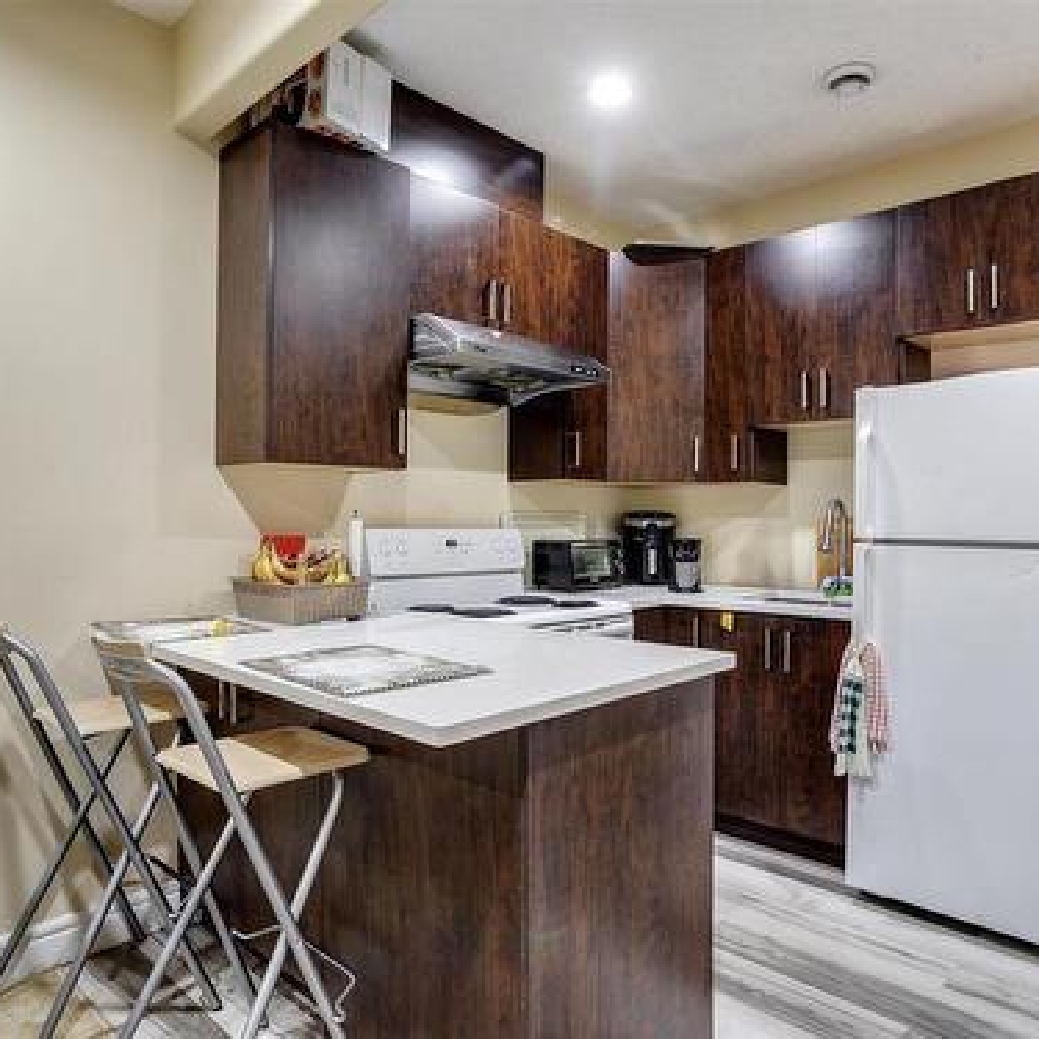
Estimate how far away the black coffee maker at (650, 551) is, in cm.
380.3
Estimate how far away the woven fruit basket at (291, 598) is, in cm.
239.6
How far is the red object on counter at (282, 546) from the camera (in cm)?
248.9
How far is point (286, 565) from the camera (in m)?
2.42
